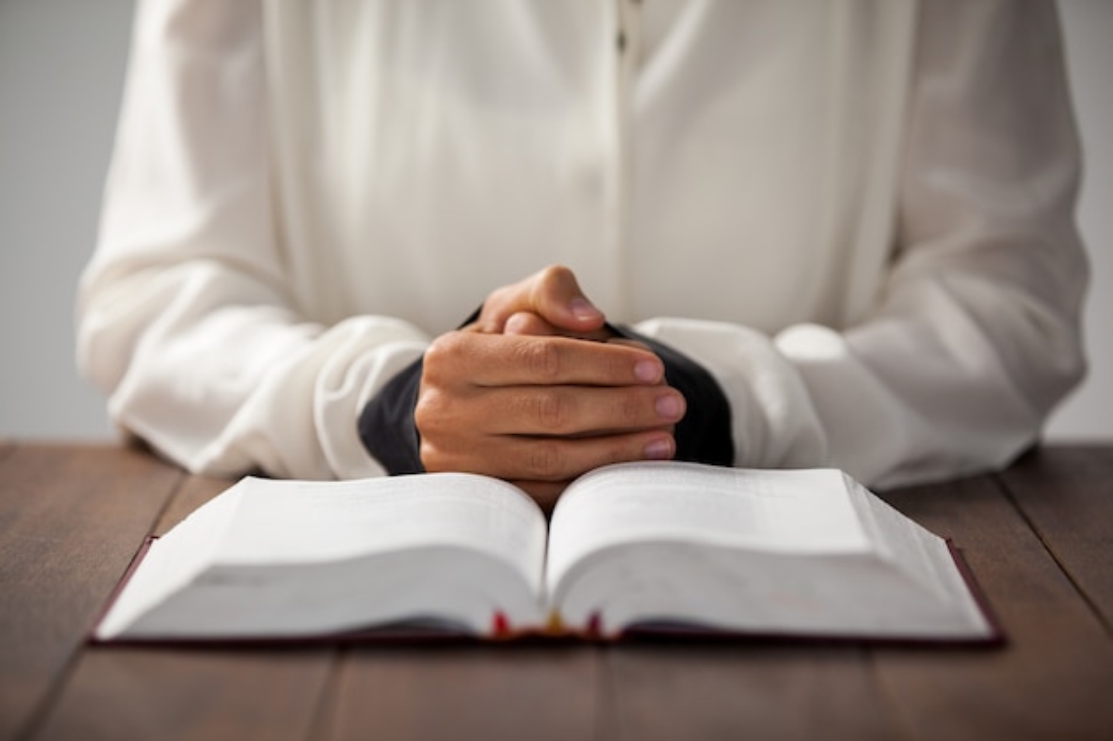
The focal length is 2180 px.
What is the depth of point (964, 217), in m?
1.036
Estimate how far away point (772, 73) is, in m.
1.061
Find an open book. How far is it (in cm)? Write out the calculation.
Position in the image: (557, 562)
Endpoints: (137, 562), (955, 562)
Span in pixels = 955 - 137 = 818 px
Physical span ~ 28.0 cm
Depth = focal length * physical span / span in pixels = 2180 * 28.0 / 818 = 74.6 cm
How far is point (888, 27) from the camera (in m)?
1.045
